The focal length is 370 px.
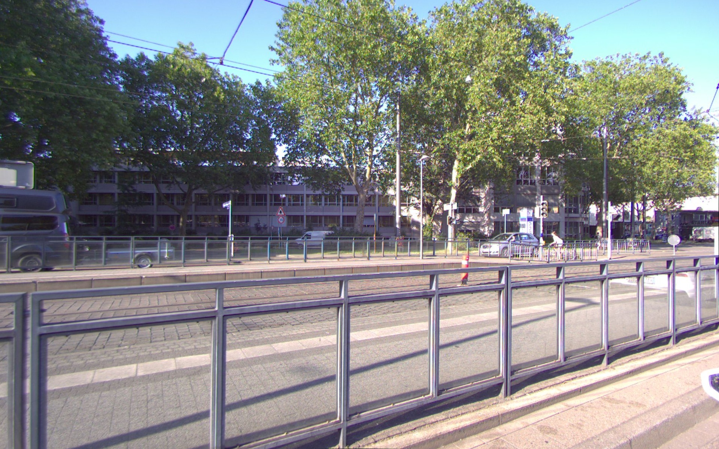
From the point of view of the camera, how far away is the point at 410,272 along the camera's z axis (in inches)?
496

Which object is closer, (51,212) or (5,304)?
(5,304)

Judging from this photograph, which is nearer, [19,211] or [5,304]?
[5,304]

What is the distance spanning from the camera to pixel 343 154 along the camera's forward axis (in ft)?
105

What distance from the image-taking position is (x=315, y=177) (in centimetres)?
3365

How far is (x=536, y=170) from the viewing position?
5549 centimetres

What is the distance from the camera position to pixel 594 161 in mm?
38982

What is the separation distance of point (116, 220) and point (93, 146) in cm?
4007

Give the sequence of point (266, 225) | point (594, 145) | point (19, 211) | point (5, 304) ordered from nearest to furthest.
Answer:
point (5, 304)
point (19, 211)
point (594, 145)
point (266, 225)

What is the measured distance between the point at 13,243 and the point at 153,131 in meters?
30.0

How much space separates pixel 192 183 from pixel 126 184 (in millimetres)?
10566

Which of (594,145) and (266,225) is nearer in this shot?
(594,145)

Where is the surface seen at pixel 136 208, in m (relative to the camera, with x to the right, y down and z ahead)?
(-33.24, -2.64, 54.17)

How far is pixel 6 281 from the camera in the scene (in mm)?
7916

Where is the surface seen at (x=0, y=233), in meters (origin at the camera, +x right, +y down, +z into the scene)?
(-11.08, 0.18, 11.29)

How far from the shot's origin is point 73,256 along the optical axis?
10.7m

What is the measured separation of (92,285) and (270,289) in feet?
13.6

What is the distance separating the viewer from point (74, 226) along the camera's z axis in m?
12.5

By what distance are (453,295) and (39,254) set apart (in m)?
11.3

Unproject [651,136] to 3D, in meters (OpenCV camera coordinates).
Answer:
(29.91, -9.09, 38.17)

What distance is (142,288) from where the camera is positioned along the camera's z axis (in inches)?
356

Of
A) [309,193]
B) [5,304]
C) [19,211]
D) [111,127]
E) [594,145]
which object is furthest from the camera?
[309,193]

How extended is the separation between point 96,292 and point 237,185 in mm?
39700
